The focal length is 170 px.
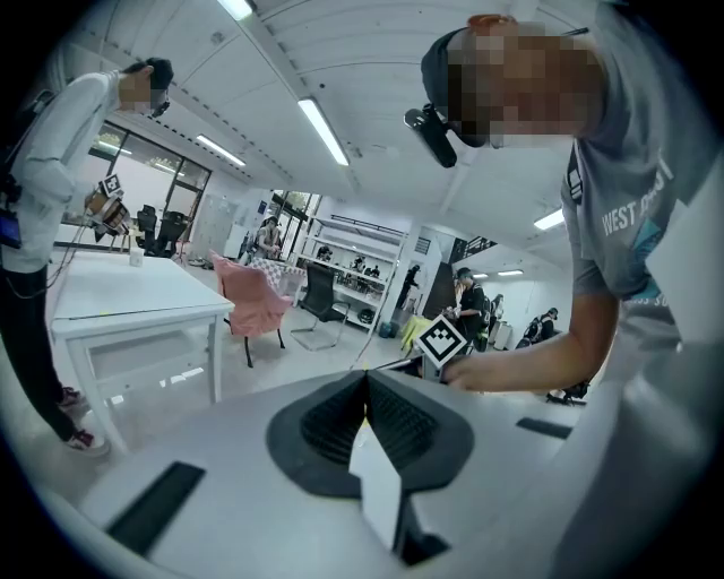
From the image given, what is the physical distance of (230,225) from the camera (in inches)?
150.46

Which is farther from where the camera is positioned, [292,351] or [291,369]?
[292,351]

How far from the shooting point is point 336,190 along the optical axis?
11.420 ft

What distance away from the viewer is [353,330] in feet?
9.442

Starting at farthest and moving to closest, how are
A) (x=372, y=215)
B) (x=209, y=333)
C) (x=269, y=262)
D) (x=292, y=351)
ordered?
1. (x=372, y=215)
2. (x=269, y=262)
3. (x=292, y=351)
4. (x=209, y=333)

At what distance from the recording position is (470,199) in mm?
2353

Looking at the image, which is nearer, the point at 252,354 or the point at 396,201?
the point at 252,354

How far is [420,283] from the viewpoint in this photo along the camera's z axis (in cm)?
492.7

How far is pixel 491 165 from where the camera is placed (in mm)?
1475

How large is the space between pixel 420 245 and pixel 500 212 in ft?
8.893

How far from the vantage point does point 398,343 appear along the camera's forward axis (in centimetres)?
298.1

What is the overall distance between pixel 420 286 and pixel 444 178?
10.716 feet

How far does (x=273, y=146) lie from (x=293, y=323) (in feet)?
10.367

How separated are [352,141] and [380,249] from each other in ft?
6.930

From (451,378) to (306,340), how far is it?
1945 mm

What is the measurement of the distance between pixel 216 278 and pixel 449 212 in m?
4.862

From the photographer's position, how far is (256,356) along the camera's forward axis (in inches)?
52.01

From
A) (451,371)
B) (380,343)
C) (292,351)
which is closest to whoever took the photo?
(451,371)

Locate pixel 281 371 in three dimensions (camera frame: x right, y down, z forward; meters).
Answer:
(-0.687, 0.714, 1.283)

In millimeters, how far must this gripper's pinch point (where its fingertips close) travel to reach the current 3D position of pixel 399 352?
2725

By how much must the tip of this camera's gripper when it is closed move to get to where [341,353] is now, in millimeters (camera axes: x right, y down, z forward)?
(-260, 741, 1859)

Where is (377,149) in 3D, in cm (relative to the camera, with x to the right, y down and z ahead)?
(21.6, -194.8, 200.7)

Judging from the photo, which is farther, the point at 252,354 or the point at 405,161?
the point at 405,161

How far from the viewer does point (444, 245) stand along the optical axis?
4881 mm

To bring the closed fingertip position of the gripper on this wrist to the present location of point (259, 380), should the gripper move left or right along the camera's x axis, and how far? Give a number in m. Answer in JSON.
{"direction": "left", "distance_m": 0.779}

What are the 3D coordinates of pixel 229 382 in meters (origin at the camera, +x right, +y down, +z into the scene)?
(-0.929, 0.667, 0.919)

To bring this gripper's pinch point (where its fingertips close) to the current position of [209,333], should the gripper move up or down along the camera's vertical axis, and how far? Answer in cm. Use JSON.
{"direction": "down", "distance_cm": 12.1}
